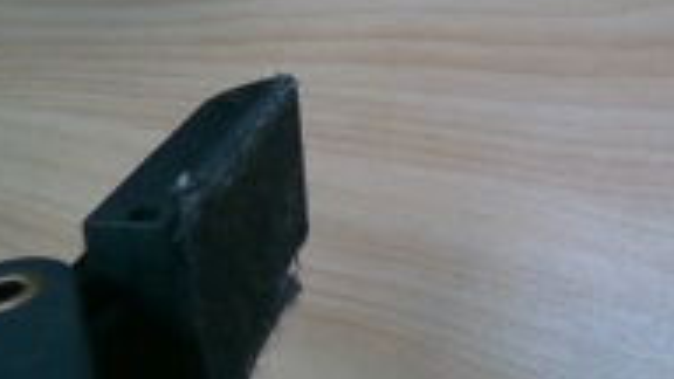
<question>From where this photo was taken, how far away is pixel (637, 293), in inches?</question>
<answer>5.6 in</answer>
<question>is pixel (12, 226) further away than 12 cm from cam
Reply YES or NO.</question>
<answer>YES</answer>
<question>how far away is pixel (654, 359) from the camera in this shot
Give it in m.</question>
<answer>0.135 m</answer>
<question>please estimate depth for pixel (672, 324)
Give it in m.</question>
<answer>0.138 m</answer>
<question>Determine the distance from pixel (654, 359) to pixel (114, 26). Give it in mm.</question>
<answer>178 mm</answer>
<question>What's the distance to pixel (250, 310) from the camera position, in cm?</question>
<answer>8.7 cm</answer>
